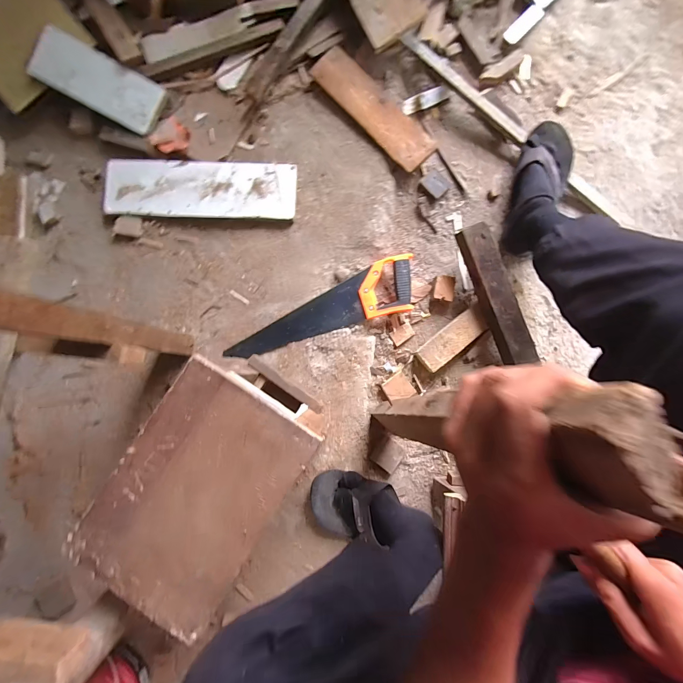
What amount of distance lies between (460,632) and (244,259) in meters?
0.667

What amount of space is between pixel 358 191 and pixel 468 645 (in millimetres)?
722

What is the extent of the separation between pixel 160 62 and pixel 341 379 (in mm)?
788

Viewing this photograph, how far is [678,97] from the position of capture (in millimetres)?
748

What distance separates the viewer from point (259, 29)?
2.324 feet

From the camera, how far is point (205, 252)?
698 mm

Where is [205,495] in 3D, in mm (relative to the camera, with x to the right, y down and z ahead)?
(-189, 213, 451)

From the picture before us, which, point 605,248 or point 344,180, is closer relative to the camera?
point 605,248

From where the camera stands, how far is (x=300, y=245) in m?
0.699

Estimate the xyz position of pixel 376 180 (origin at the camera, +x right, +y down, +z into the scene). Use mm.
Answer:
(75, -352, 708)

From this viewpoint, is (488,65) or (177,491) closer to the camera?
(177,491)

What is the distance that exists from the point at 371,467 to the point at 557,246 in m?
0.521

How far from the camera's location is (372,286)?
0.683 metres

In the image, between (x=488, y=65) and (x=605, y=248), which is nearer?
(x=605, y=248)

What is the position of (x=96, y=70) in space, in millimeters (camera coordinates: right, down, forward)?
(-500, -555, 665)

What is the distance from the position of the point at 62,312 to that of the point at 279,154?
543mm

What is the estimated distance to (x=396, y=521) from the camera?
2.004ft

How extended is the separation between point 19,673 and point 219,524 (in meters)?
0.268

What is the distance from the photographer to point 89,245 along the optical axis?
2.340 ft

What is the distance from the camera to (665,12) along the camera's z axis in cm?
76.2

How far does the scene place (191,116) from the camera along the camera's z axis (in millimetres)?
717
